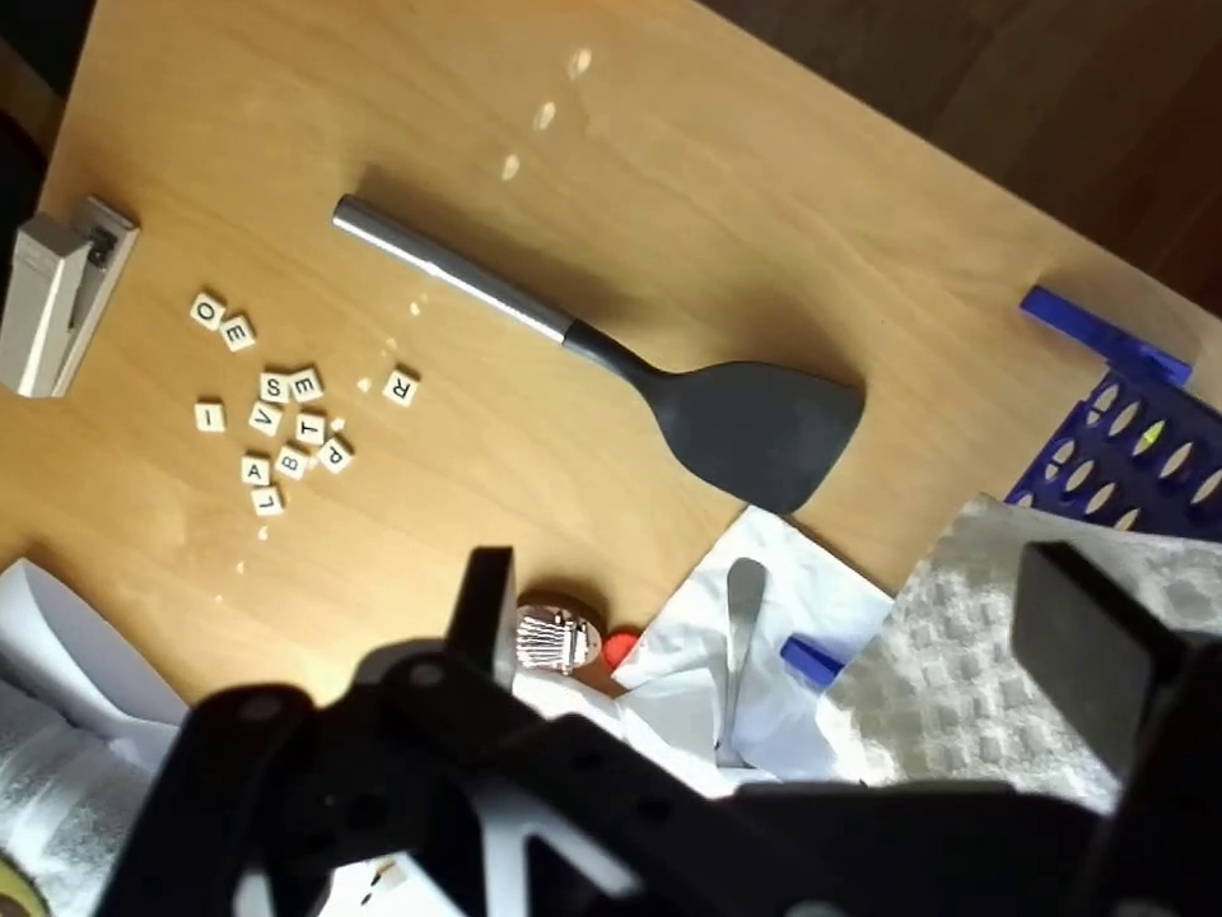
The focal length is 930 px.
Pick the farther one: the pale waffle-weave towel seen at [959, 664] or the metal utensil handle seen at [746, 599].
Answer:
The metal utensil handle is farther.
How far does the stapler seen at [57, 303] lie from the point of view of this shot? Round it.
Answer:
It's roughly 0.58 metres from the lens.
What's the real length of the stapler seen at [57, 303], longest dimension? Round it.
Answer:
Looks like 0.14 metres.
